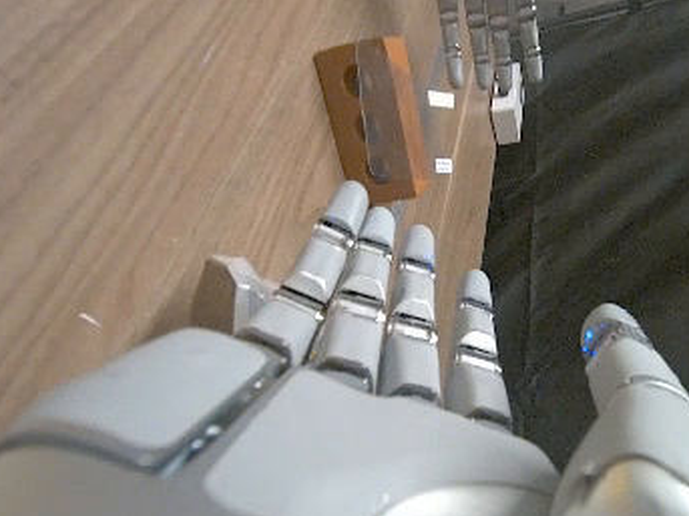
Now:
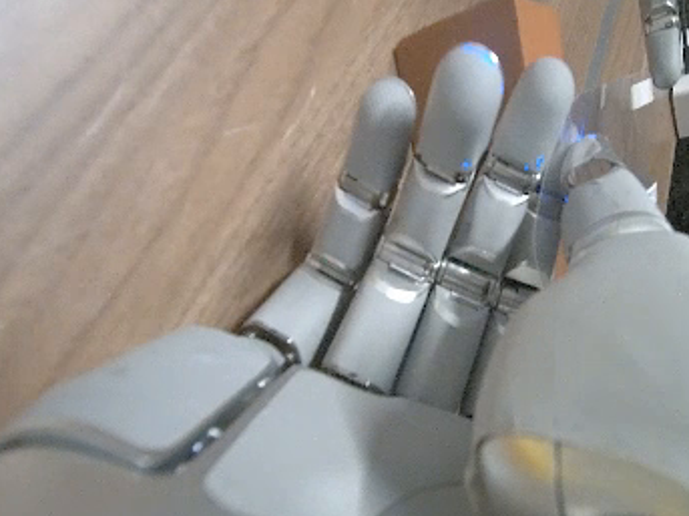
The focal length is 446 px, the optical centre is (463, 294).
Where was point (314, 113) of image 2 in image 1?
[286, 69]
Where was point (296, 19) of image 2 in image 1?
[278, 21]
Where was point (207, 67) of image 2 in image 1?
[246, 37]
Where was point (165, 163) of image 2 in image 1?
[232, 78]
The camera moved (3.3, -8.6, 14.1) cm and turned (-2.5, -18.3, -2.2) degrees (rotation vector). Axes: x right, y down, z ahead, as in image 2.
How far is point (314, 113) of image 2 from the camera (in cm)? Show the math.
Same point in image 1: (286, 69)
Lens distortion: small, but non-square pixels can throw off triangulation
Depth by eye ≈ 13.5 cm
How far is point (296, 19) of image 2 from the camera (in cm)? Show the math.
Same point in image 1: (278, 21)
Lens distortion: small, but non-square pixels can throw off triangulation
Depth by eye ≈ 13.0 cm
